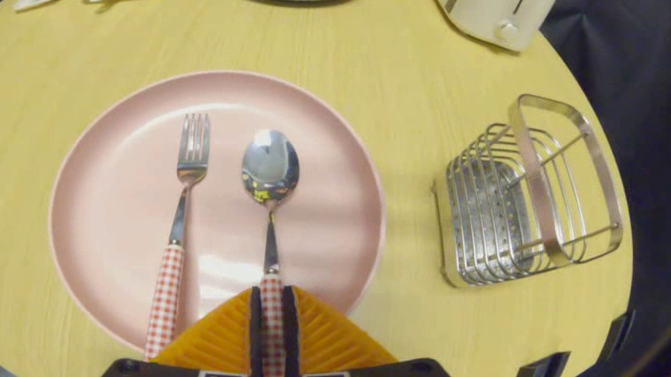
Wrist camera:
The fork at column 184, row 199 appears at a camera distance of 16.4cm.
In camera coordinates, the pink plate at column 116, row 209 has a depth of 15.1cm.
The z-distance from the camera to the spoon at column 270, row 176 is 17.9cm.
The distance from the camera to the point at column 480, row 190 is 19.2cm.
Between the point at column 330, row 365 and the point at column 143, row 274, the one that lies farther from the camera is the point at column 143, row 274.
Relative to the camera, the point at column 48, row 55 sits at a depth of 19.2cm.
